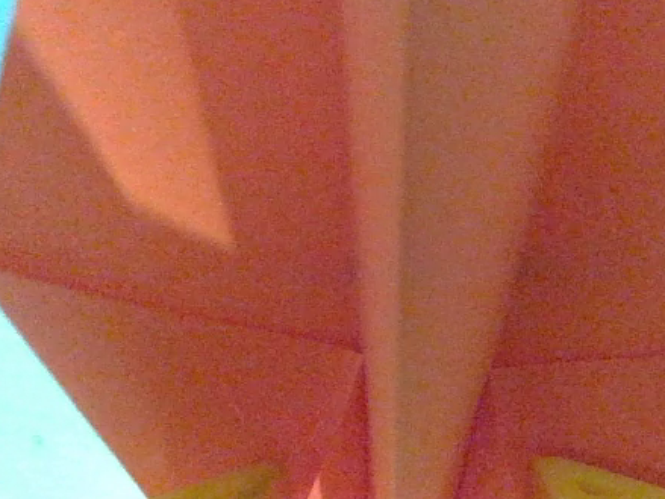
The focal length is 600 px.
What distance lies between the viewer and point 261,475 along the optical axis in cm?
8.3

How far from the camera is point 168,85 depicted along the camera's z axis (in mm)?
83

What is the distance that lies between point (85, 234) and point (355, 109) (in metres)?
0.04

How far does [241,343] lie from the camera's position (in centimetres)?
8.5

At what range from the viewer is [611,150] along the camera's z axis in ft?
0.24

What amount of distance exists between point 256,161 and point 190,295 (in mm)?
21

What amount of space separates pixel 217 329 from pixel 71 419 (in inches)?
1.84

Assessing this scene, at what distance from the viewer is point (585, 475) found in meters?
0.08

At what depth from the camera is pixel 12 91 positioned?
0.09 m

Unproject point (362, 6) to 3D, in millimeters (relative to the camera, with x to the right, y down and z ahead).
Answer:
(4, -29, 74)

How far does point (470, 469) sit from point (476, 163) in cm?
4.2

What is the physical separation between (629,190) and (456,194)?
2.3cm

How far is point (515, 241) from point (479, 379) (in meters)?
0.02

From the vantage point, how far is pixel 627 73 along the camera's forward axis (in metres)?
0.07

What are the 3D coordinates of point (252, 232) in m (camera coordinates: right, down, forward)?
(-0.011, -0.002, 0.084)

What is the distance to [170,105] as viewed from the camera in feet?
0.27

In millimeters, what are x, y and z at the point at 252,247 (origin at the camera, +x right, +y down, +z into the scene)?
(-11, 0, 84)

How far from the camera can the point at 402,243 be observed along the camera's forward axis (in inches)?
3.02
